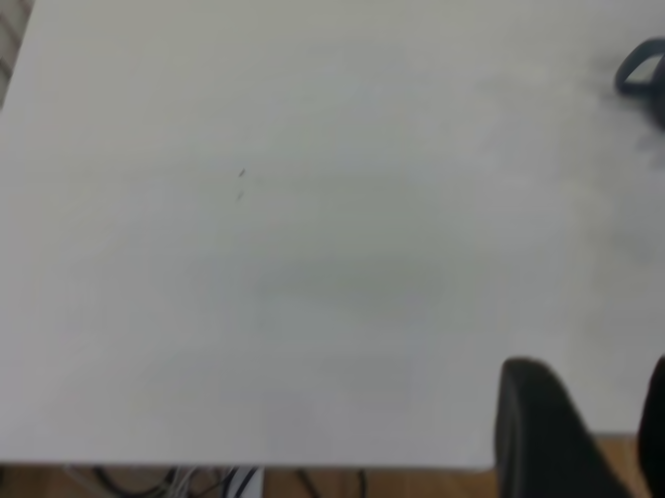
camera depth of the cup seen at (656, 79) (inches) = 21.9
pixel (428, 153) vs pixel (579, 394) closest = pixel (579, 394)
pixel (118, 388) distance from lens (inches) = 18.8
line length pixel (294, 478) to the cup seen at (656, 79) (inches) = 36.7
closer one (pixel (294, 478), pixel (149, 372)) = pixel (149, 372)
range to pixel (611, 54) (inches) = 23.6
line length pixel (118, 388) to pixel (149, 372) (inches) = 0.9
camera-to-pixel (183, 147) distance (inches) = 22.6
